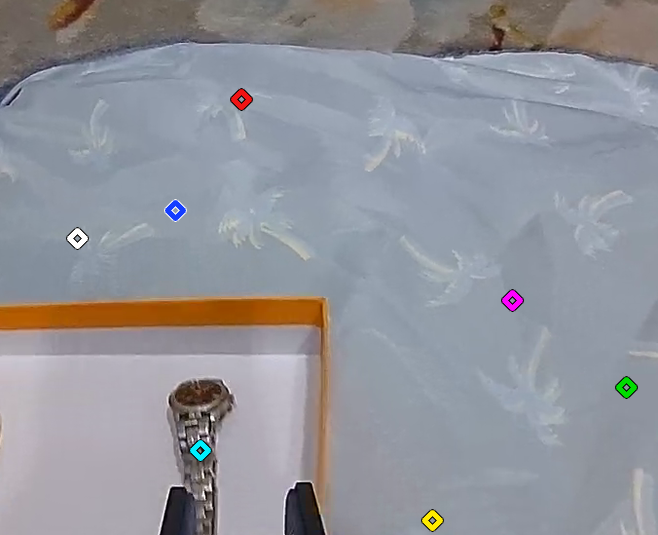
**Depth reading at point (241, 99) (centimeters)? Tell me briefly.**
36.2 cm from the camera.

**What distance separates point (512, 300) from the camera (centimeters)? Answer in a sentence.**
That's 27.1 cm.

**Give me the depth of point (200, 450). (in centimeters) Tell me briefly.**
Looks like 20.6 cm.

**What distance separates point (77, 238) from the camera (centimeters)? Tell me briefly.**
Looks like 32.2 cm.

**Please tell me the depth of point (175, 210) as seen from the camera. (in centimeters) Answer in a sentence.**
Its depth is about 32.5 cm.

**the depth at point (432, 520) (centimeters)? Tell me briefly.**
About 19.4 cm.

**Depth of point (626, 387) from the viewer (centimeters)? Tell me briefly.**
Approximately 22.9 cm.

